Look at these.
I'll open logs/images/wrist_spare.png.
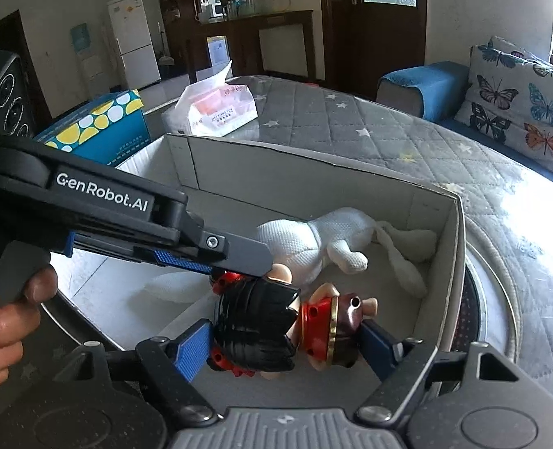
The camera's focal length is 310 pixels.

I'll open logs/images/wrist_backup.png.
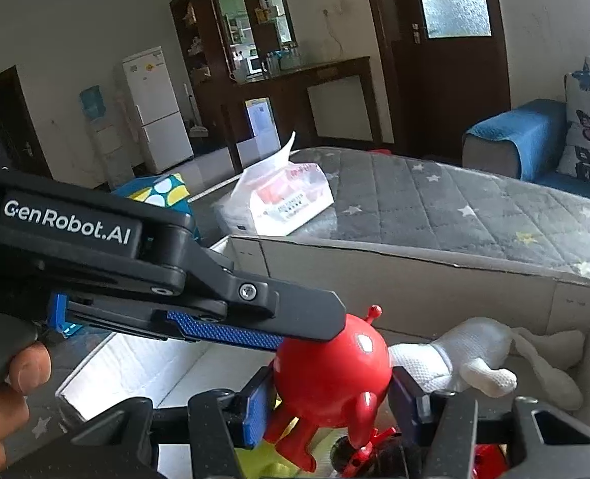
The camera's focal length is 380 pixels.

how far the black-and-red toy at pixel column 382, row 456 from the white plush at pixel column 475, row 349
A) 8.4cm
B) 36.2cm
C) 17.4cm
A
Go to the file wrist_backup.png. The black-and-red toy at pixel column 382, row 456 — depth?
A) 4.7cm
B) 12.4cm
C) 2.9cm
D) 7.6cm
B
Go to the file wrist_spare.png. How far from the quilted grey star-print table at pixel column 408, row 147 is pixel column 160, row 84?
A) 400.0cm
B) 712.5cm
A
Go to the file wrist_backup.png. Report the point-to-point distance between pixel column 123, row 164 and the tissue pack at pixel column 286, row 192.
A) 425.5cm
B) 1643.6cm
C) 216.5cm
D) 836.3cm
A
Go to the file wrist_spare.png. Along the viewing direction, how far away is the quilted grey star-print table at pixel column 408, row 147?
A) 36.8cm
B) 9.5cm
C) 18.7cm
A
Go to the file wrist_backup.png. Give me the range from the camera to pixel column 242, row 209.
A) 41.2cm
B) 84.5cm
A
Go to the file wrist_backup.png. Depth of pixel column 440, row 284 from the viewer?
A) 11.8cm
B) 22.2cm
B
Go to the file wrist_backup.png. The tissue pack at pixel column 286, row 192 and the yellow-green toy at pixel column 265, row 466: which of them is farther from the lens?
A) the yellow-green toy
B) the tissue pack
B
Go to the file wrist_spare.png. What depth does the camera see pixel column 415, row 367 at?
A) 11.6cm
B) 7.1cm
B
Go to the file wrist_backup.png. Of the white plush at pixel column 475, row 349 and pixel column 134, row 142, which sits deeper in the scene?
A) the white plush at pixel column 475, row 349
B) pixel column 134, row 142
B
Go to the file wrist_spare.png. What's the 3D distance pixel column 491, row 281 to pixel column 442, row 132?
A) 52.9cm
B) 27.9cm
B
